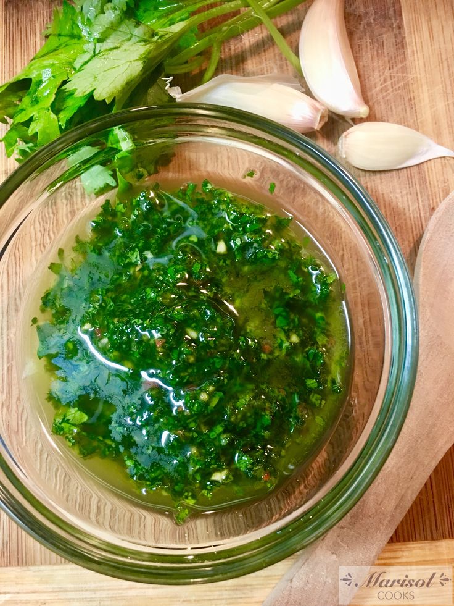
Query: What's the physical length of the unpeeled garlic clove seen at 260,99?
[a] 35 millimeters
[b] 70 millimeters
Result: a
